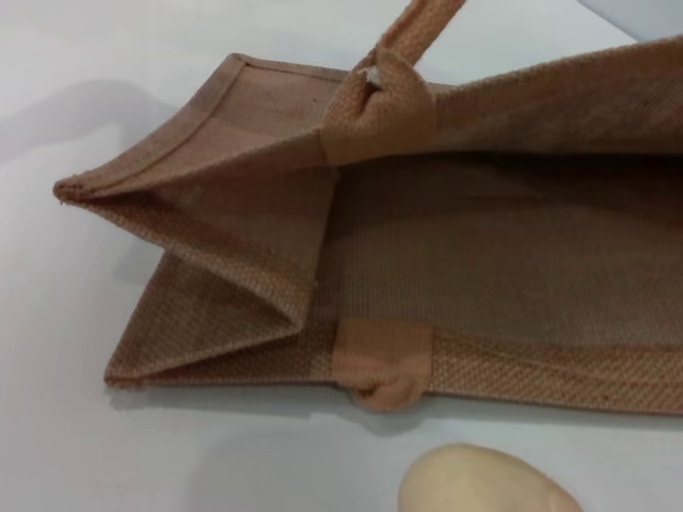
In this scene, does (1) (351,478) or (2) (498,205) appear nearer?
(1) (351,478)

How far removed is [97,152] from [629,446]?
306 millimetres

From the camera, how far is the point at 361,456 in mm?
219

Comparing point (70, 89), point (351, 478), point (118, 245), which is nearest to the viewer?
point (351, 478)

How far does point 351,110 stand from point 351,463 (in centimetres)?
11.6

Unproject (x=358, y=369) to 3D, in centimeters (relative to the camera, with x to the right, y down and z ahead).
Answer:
(0.3, 4.0, 23.3)

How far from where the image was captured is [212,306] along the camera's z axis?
0.252m

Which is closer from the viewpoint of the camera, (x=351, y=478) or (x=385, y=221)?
(x=351, y=478)

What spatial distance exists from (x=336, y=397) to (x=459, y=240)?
10.1 centimetres

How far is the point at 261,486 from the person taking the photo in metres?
0.209

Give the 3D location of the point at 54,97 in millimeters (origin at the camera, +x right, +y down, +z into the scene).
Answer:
(-189, -103, 419)

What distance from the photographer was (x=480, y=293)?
0.884 feet

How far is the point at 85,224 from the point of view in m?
0.315

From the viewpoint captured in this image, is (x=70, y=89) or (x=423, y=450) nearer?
(x=423, y=450)

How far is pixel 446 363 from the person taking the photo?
0.239 meters

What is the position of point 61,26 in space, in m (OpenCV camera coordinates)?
(-0.227, -0.183, 0.516)

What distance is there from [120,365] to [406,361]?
0.104m

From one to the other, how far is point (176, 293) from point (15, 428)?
2.89 inches

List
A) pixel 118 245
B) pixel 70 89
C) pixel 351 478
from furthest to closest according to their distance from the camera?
pixel 70 89, pixel 118 245, pixel 351 478

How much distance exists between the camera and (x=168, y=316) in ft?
0.829

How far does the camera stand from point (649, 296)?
27.3 cm

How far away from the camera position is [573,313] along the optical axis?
26.3cm

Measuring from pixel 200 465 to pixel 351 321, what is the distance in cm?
7.6
